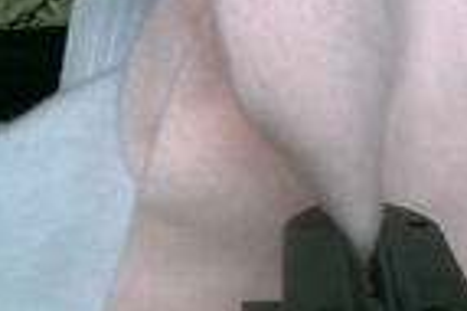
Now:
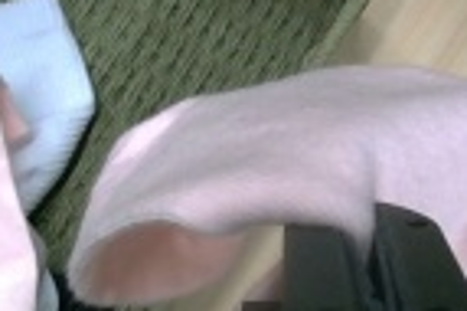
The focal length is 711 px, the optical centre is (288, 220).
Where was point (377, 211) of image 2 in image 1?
moved
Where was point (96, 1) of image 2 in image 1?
out of view
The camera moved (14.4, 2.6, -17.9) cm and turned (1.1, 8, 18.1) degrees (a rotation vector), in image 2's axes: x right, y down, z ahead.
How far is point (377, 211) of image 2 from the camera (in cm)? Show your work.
In image 1: it moved, so can't triangulate
Estimated depth ≈ 11.7 cm
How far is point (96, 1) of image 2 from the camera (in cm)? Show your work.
In image 1: out of view, so can't triangulate
Estimated depth ≈ 35.7 cm
